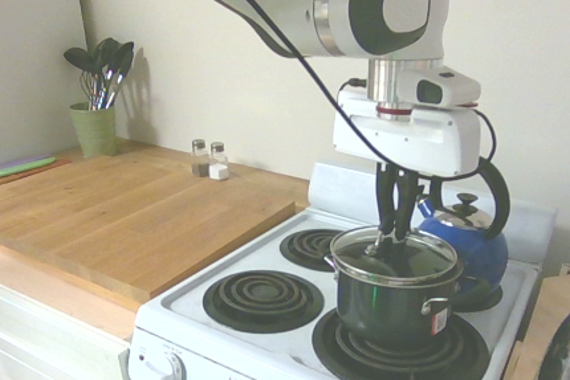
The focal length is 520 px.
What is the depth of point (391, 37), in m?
0.50
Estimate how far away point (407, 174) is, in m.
0.64
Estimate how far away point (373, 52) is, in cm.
51.2
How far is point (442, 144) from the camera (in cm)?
58.1
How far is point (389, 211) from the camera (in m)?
0.68
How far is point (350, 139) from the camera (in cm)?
68.3
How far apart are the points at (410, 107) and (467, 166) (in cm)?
9.4
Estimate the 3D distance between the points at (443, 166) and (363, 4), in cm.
19.8
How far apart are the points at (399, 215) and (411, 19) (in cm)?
23.8
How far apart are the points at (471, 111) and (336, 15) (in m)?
0.18
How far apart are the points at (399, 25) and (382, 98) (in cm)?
10.1
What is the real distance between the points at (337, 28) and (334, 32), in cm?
0.6
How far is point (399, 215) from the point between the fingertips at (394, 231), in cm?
3.4
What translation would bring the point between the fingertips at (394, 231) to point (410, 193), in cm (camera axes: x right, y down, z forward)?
1.2, -4.4, -4.0
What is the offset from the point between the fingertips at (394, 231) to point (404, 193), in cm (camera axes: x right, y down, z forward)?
0.4, -4.3, -4.5
